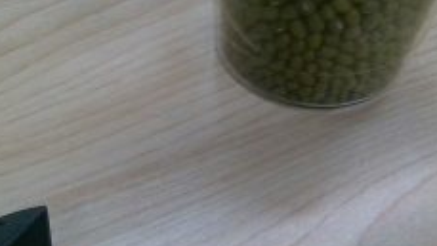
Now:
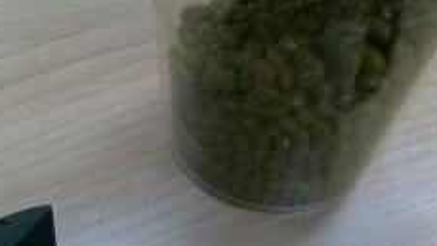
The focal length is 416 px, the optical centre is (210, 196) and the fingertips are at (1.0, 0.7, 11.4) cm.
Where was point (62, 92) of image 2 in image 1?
[117, 26]
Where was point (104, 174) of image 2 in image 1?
[166, 89]
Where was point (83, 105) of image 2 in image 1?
[138, 35]
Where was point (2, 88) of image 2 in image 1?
[64, 27]
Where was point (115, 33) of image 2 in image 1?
out of view
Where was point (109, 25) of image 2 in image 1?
out of view
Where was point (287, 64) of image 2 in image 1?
out of view
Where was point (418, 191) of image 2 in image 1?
out of view
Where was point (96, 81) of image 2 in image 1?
[147, 15]
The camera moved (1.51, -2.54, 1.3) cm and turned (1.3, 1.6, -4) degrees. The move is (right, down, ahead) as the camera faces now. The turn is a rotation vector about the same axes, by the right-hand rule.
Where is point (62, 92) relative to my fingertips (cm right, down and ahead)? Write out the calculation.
In image 1: (117, 26)
Lens distortion: small
Without the rotation = (117, 26) rotated by (-1.3, -1.6, 4) degrees = (117, 29)
Parallax in y = 29 − 92 = -63 px
Pixels from centre = 29 − 196 = -167 px
Depth = (focal length × move down − pixels from centre × move ahead) ÷ parallax = (416 × (-2.54) − (-167) × 1.3) ÷ (-63) = (-1056.64 − (-217.1)) ÷ (-63) = -839.54 ÷ (-63) = 13.3 cm
Right of the camera = (x − centre x) × depth ÷ focal length = (62 − 210) × 13.3 ÷ 416 = -4.7 cm
Down from the camera = (y − centre y) × depth ÷ focal length = (92 − 196) × 13.3 ÷ 416 = -3.3 cm
From the fingertips = (right, down, depth) − fingertips = (-4.7, -3.3, 13.3) − (1.0, 0.7, 11.4) = (-5.7, -4.0, 1.9) cm
Between the fingers? no
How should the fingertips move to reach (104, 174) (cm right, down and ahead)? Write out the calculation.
In image 1: (166, 89)
Lens distortion: small
Without the rotation = (166, 89) rotated by (-1.3, -1.6, 4) degrees = (162, 95)
Parallax in y = 95 − 174 = -79 px
Pixels from centre = 95 − 196 = -101 px
Depth = (focal length × move down − pixels from centre × move ahead) ÷ parallax = (416 × (-2.54) − (-101) × 1.3) ÷ (-79) = (-1056.64 − (-131.3)) ÷ (-79) = -925.34 ÷ (-79) = 11.7 cm
Right of the camera = (x − centre x) × depth ÷ focal length = (104 − 210) × 11.7 ÷ 416 = -3.0 cm
Down from the camera = (y − centre y) × depth ÷ focal length = (174 − 196) × 11.7 ÷ 416 = -0.6 cm
From the fingertips = (right, down, depth) − fingertips = (-3.0, -0.6, 11.7) − (1.0, 0.7, 11.4) = (-4.0, -1.3, 0.3) cm
Between the fingers? maybe
